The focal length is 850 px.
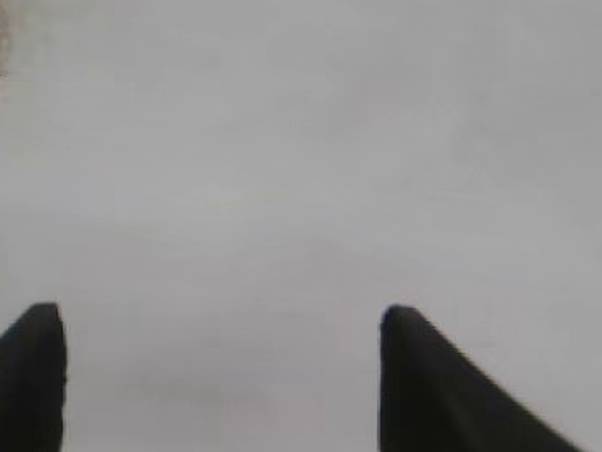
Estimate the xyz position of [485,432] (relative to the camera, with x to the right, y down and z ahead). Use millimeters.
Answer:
(18, 21, 91)

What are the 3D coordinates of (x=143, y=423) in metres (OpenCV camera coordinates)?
(-0.063, 0.078, 0.343)

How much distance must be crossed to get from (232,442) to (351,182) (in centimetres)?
14.0

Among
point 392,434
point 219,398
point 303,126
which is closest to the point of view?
point 392,434

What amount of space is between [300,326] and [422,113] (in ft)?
0.467

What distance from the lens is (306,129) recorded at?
0.435m

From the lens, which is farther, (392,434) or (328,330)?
(328,330)

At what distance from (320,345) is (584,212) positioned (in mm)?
146

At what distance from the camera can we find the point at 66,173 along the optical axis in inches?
16.26

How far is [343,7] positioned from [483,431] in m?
0.426

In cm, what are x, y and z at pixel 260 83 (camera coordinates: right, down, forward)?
(-2.2, -7.7, 45.2)

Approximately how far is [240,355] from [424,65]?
7.91 inches

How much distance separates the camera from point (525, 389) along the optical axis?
362 millimetres

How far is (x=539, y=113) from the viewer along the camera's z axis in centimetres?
45.2

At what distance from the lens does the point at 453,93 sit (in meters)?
0.457

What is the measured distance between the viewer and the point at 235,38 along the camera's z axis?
0.473 m

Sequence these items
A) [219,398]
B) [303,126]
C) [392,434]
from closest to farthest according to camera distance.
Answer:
[392,434] → [219,398] → [303,126]

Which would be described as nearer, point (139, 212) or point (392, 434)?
point (392, 434)

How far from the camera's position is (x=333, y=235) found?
39.9 centimetres

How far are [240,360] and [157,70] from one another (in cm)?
17.8

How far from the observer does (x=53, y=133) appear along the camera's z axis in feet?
1.403

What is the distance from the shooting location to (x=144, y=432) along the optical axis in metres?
0.340
